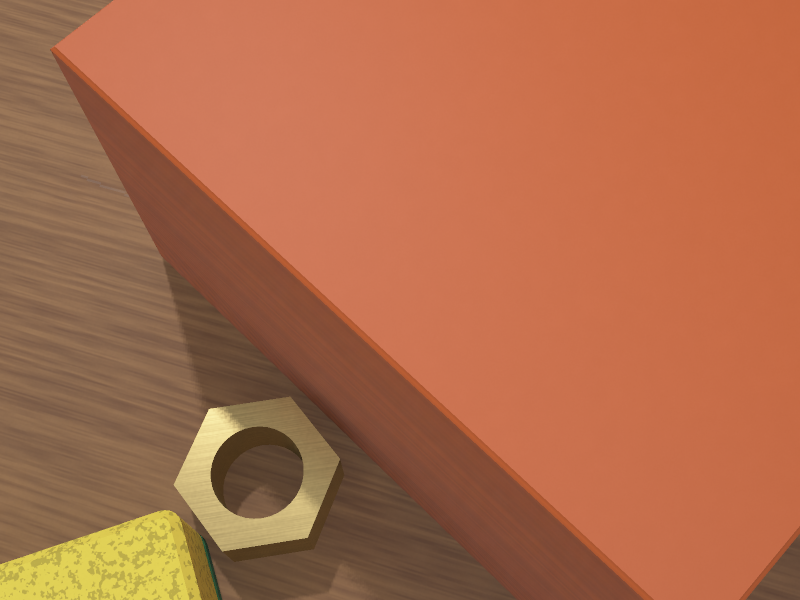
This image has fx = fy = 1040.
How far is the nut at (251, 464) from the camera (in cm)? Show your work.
Physical span ≈ 3.9 cm
Edge pixels: (211, 409), (312, 548)
Span in the image = √((312 - 211)² + (548 - 409)²) = 172 px
Depth = focal length · physical span / span in the image = 1040 · 3.9 / 172 = 23.6 cm
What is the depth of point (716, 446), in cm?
15.6
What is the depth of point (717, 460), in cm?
15.5
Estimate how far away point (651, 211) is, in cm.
17.1
